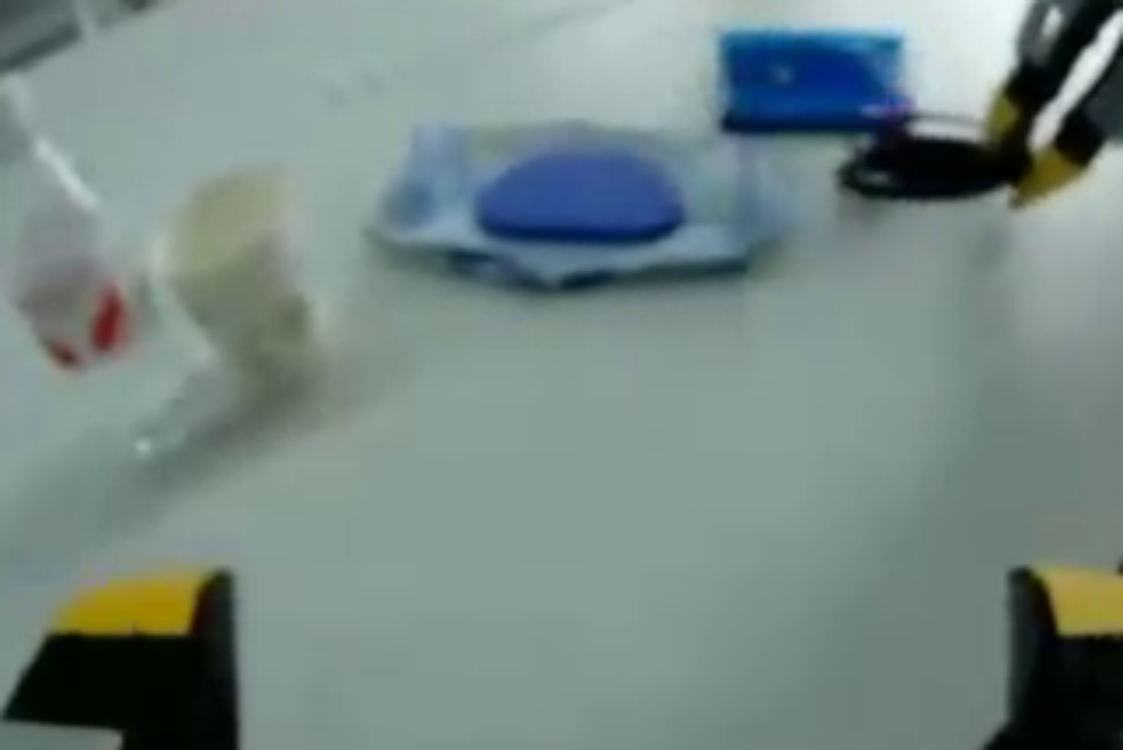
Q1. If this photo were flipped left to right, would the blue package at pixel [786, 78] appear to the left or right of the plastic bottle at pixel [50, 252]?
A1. left

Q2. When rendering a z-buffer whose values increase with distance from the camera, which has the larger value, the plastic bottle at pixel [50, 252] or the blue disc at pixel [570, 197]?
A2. the blue disc

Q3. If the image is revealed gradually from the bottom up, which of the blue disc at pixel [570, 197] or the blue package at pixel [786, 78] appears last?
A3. the blue package

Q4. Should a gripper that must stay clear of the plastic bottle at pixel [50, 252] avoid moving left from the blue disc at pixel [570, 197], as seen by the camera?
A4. yes

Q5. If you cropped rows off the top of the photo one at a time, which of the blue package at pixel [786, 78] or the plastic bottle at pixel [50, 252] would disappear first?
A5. the blue package

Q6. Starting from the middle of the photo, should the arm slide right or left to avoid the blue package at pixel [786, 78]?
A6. left

